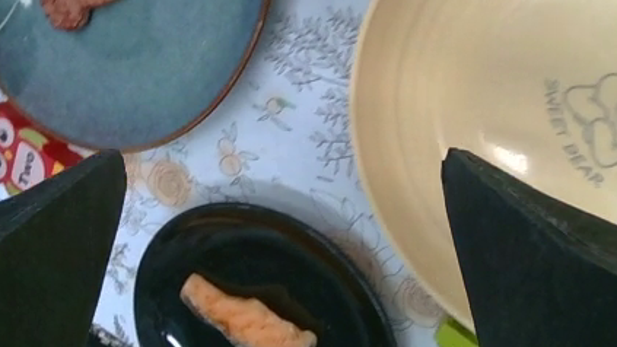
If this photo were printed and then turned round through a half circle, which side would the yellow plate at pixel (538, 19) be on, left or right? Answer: Left.
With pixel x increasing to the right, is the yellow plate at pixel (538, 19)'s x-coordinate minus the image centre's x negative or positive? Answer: Positive.
